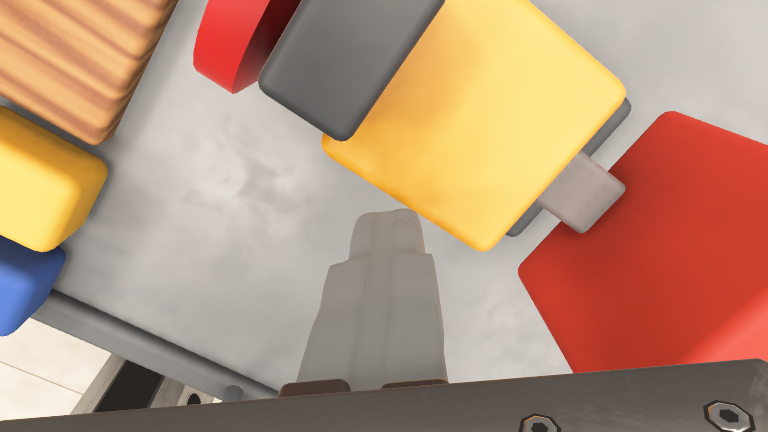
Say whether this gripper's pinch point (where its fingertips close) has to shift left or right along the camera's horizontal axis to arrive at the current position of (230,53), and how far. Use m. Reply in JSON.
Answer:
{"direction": "left", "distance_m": 0.048}

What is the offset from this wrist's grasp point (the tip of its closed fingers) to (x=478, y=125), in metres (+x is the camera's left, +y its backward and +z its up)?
(-0.030, -0.008, 0.038)

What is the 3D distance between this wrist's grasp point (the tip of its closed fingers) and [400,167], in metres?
0.028

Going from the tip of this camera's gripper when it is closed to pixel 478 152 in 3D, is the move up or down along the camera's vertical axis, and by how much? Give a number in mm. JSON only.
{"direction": "up", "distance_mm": 29}

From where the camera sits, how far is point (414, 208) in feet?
0.572

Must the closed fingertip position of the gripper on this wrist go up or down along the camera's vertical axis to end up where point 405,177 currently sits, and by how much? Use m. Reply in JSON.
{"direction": "up", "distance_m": 0.021}

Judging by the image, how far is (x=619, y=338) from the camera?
0.571ft

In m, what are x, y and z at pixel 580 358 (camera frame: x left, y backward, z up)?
(-0.078, -0.184, -0.056)

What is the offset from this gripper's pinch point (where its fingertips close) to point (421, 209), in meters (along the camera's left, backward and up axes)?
(-0.012, -0.021, 0.009)

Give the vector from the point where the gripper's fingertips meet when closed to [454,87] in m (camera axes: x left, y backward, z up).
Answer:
(-0.021, -0.002, 0.049)

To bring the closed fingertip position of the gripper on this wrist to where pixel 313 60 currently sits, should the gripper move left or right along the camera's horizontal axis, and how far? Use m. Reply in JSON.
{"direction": "left", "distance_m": 0.020}

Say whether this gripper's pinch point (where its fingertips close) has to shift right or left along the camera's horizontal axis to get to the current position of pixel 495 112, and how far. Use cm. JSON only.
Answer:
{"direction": "right", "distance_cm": 3.6}

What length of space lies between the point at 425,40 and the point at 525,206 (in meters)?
0.071

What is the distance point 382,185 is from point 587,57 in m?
0.081

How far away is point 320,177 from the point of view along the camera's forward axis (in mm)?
330

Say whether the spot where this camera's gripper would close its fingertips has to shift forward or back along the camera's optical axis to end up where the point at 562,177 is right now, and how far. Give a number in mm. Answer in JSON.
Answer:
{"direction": "forward", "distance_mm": 56}

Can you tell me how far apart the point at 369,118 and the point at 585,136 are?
76mm

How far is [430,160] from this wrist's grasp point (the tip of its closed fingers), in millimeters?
33

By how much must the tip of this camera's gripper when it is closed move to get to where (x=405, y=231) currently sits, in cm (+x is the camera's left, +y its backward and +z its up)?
(-0.4, 2.0, 0.3)

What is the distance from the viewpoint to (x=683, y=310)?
0.158 m
